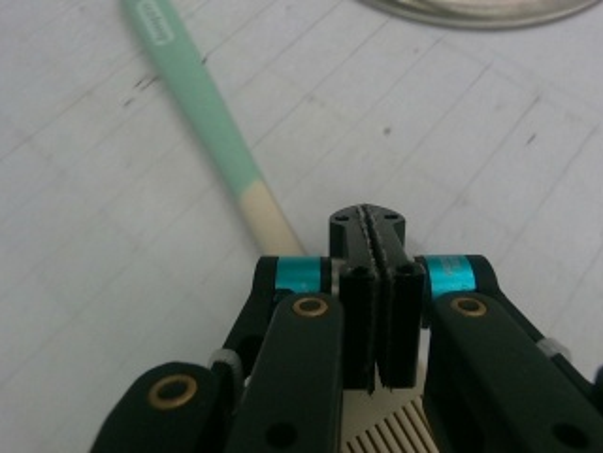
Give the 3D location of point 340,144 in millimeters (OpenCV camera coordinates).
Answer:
(12, -26, 128)

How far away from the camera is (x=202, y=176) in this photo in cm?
12.6

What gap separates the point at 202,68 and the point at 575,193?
0.413 feet

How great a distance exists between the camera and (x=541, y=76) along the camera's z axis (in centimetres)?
13.4

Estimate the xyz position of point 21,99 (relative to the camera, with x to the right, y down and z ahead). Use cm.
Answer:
(-9.5, -4.3, 14.2)

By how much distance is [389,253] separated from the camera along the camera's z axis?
0.077m

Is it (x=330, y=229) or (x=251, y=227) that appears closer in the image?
(x=330, y=229)

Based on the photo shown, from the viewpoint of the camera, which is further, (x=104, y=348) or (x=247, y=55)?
(x=247, y=55)

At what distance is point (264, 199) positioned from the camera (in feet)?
0.400

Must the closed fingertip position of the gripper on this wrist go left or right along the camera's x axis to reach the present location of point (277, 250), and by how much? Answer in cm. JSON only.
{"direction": "left", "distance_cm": 2.0}

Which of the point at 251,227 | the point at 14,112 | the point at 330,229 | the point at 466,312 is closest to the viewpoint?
the point at 466,312

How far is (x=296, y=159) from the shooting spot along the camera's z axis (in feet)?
0.416

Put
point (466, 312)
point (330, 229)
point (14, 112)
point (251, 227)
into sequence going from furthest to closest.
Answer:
1. point (14, 112)
2. point (251, 227)
3. point (330, 229)
4. point (466, 312)

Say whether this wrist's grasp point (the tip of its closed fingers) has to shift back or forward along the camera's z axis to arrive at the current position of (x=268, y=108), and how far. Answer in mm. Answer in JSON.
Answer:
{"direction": "forward", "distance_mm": 23}

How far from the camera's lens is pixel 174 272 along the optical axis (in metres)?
0.115

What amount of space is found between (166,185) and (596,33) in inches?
6.16

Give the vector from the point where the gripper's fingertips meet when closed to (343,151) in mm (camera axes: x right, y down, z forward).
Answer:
(-1, -29, 15)

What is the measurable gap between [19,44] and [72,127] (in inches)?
1.82

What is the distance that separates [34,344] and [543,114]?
0.163m

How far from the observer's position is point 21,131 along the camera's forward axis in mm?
137

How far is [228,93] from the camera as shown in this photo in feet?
0.453

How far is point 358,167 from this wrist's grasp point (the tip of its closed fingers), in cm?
2.8

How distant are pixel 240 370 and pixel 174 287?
0.179 feet

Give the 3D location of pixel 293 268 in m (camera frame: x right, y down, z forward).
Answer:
(-0.002, 0.008, 0.079)

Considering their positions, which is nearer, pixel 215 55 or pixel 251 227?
pixel 251 227

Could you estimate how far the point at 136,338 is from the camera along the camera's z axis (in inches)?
4.28

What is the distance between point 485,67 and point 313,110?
0.061 metres
